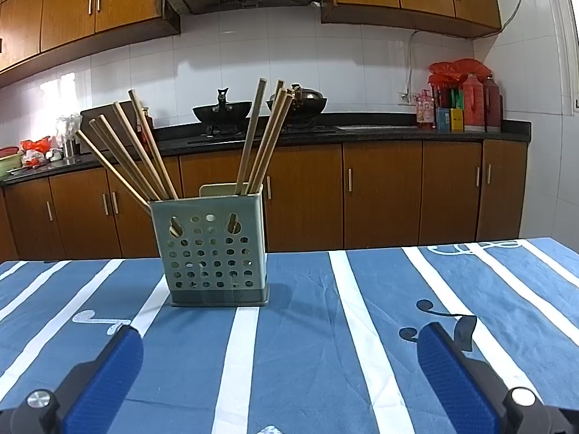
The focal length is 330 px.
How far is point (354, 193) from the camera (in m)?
1.548
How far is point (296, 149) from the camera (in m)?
1.465
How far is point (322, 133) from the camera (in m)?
1.526
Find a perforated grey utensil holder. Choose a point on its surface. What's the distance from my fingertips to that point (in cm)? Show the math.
Where the fingertips would meet: at (284, 328), depth: about 12.9 cm
Perforated grey utensil holder: at (211, 236), depth: about 37.6 cm
Ahead = object depth - fingertip depth = 37.6 - 12.9 = 24.7 cm
Right of the fingertips: about -8.1 cm
Down from the fingertips: about -3.6 cm
Straight-line distance = sqrt(ahead^2 + right^2 + down^2) = sqrt(24.7^2 + (-8.1)^2 + (-3.6)^2) = 26.2 cm
